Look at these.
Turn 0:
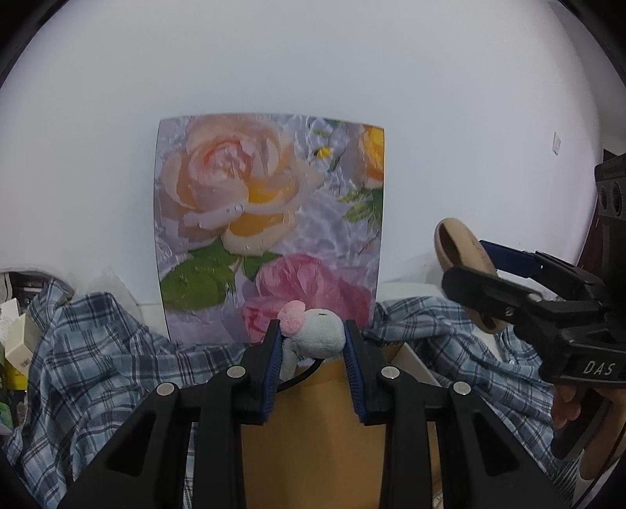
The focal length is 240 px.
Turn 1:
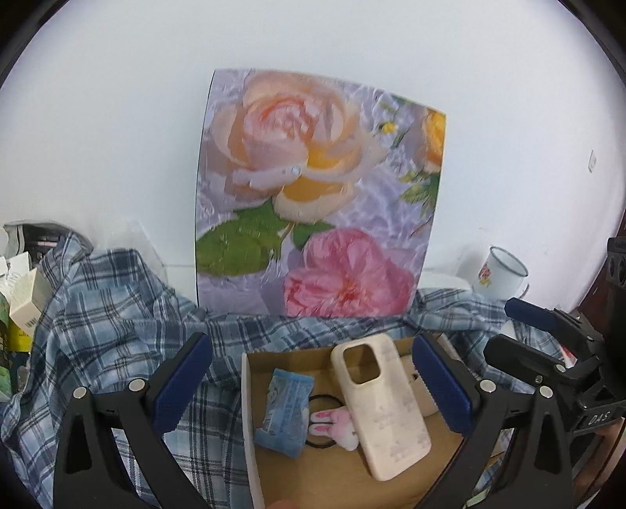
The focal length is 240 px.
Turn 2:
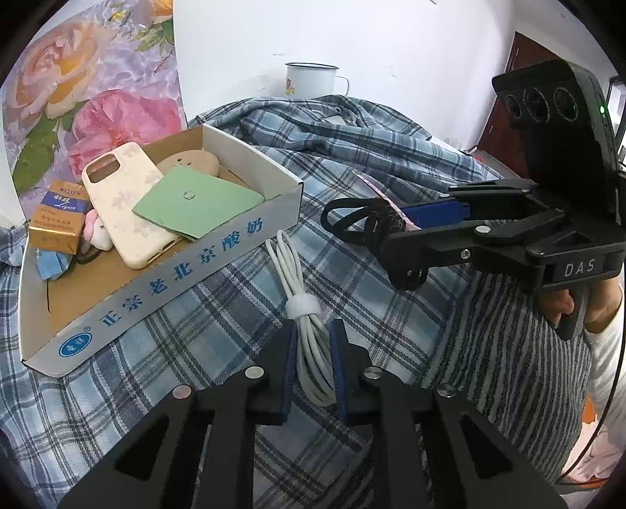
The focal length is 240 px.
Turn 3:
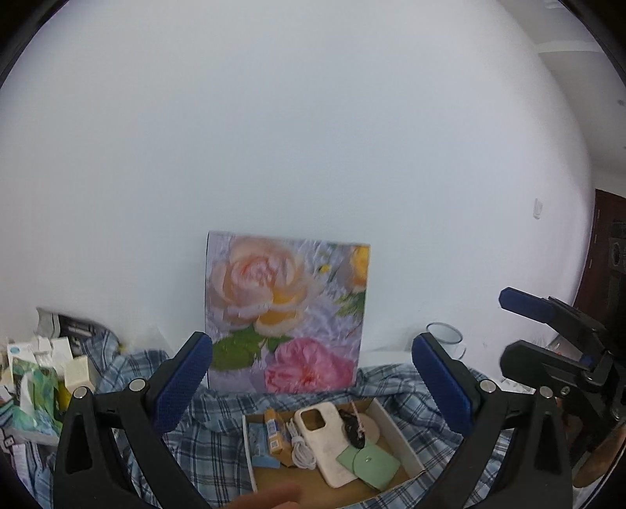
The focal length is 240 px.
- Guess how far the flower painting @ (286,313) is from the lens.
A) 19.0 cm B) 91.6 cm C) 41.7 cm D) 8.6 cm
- C
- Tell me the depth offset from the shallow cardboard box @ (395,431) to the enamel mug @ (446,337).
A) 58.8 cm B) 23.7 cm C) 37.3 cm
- B
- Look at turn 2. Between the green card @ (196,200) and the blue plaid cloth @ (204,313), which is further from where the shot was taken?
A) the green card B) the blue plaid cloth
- A
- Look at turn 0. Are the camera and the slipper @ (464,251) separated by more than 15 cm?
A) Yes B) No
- B
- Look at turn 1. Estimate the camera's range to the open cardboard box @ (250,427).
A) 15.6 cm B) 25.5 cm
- A
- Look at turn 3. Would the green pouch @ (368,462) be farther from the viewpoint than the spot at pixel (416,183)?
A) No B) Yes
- A
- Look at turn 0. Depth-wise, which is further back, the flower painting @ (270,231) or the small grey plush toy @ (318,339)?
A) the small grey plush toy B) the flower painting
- B
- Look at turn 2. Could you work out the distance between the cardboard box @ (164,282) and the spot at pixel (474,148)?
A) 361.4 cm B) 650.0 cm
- A
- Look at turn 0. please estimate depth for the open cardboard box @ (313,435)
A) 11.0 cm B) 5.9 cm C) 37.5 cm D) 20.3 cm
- D
